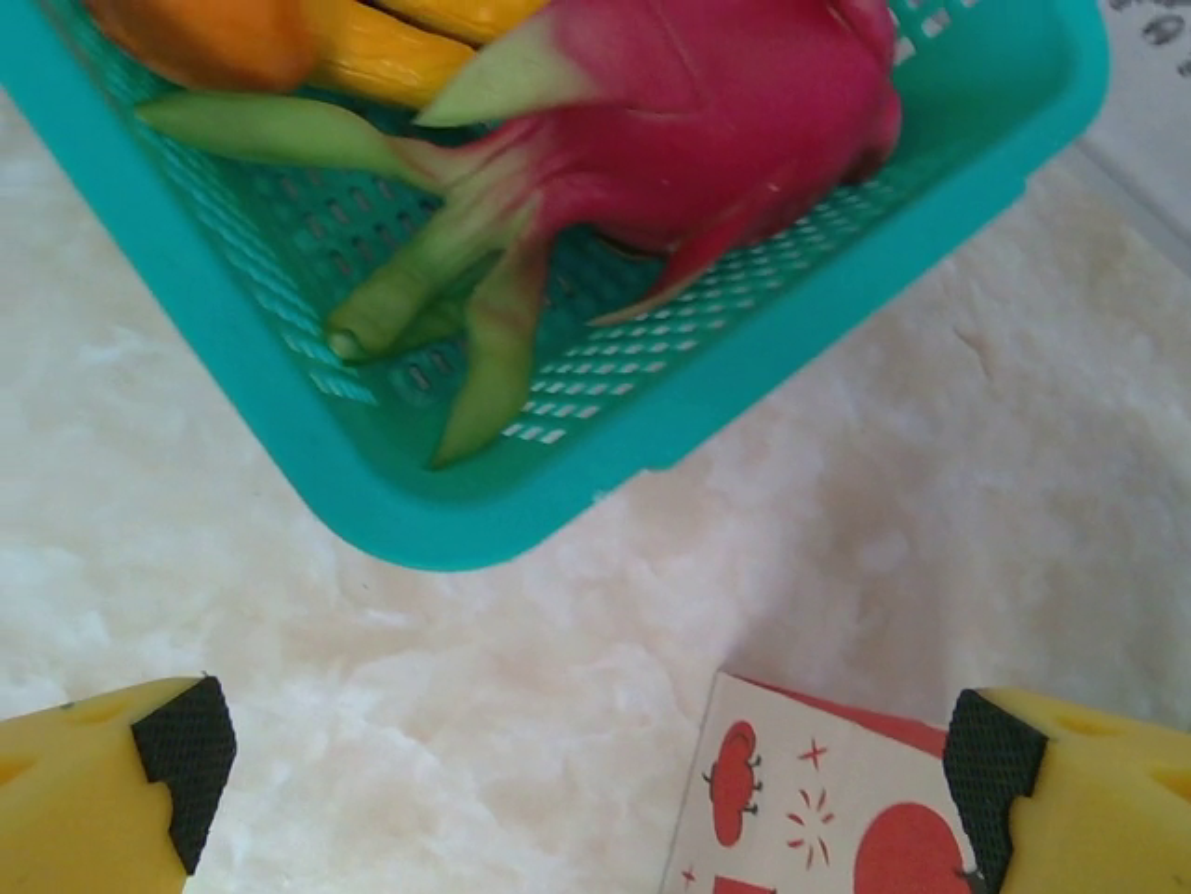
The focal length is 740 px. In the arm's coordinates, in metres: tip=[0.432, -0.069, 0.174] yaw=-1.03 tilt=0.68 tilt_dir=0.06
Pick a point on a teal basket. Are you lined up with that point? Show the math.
Teal basket: at (224, 354)
Spot straight below the gripper: (422, 617)
Gap right in the image ≈ -0.052 m
Gap up in the image ≈ 0.057 m
Image right, in the arm's axes = (cos(yaw), sin(yaw)) = (cos(-1.03), sin(-1.03)) = (0.515, -0.857)
Image up, in the arm's axes = (-sin(yaw), cos(yaw)) = (0.857, 0.515)
Move = gap right × image right + gap up × image up = -0.052 × (0.515, -0.857) + 0.057 × (0.857, 0.515) = (0.022, 0.074) m
Target = tip + move = (0.432, -0.069) + (0.022, 0.074) = (0.454, 0.005) m
Length of the move = √(0.022² + 0.074²) = 0.077 m
Lined up (within 0.02 m)? 0.077 ≥ 0.02, so no
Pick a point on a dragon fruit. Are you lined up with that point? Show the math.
Dragon fruit: at (708, 110)
Spot straight below the gripper: (422, 617)
Gap right in the image ≈ 0.054 m
Gap up in the image ≈ 0.133 m
Image right, in the arm's axes = (cos(yaw), sin(yaw)) = (cos(-1.03), sin(-1.03)) = (0.515, -0.857)
Image up, in the arm's axes = (-sin(yaw), cos(yaw)) = (0.857, 0.515)
Move = gap right × image right + gap up × image up = 0.054 × (0.515, -0.857) + 0.133 × (0.857, 0.515) = (0.142, 0.022) m
Target = tip + move = (0.432, -0.069) + (0.142, 0.022) = (0.574, -0.047) m
Length of the move = √(0.142² + 0.022²) = 0.144 m
Lined up (within 0.02 m)? 0.144 ≥ 0.02, so no
